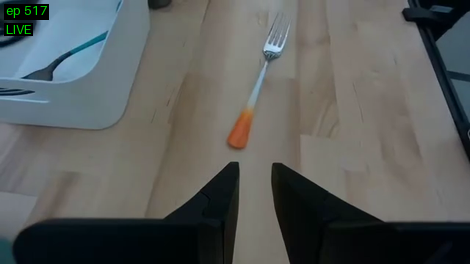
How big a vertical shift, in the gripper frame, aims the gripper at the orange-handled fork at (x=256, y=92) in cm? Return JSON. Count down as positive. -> {"down_cm": -0.6}
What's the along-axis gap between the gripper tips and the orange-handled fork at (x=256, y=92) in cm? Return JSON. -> {"result_cm": 18.3}
